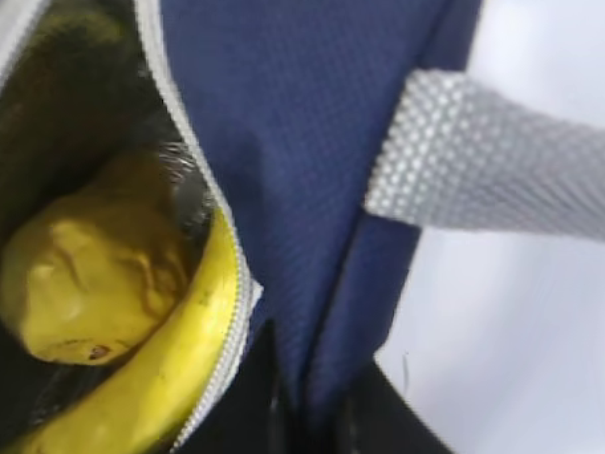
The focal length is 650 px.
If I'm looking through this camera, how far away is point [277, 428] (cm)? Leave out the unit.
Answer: 8.2
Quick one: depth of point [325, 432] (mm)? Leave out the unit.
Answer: 93
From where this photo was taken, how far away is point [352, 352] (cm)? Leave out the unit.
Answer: 10.0
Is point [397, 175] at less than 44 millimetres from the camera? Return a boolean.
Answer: false
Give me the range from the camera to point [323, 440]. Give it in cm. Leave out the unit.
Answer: 9.2
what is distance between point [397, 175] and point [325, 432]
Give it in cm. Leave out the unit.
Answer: 3.9
